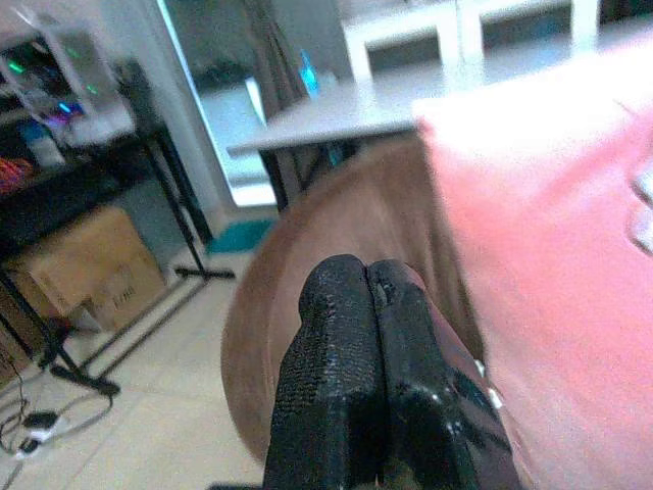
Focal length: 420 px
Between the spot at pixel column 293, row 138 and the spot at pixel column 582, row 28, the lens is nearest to the spot at pixel column 293, row 138.
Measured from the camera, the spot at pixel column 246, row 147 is 93.3 centimetres away.
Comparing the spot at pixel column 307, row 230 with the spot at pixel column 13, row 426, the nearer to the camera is the spot at pixel column 307, row 230.
